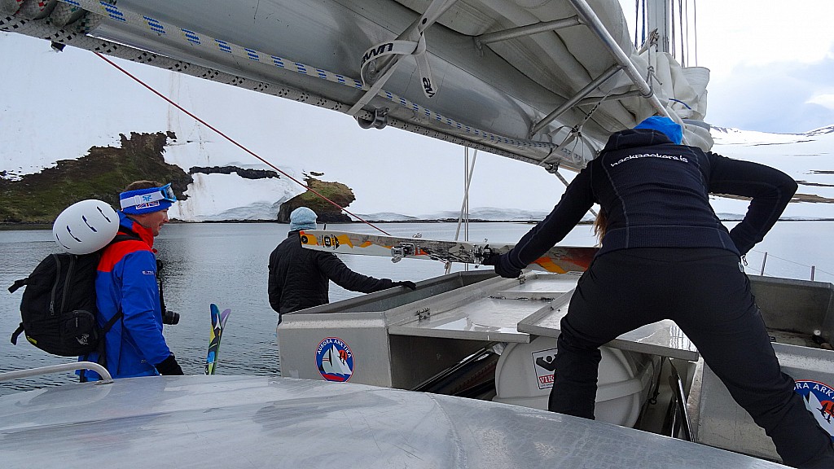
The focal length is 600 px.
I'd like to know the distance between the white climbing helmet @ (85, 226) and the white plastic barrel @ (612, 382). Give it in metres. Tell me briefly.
2.17 meters
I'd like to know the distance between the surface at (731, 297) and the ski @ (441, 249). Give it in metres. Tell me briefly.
1.33 meters
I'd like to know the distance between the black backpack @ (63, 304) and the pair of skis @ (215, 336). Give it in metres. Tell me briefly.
0.98 meters
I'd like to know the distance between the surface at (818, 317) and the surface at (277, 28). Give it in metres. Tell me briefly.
3.22 meters
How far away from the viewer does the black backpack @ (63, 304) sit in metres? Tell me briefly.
The black backpack @ (63, 304) sits about 2.37 meters away.
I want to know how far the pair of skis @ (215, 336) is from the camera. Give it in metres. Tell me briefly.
3.25 meters.
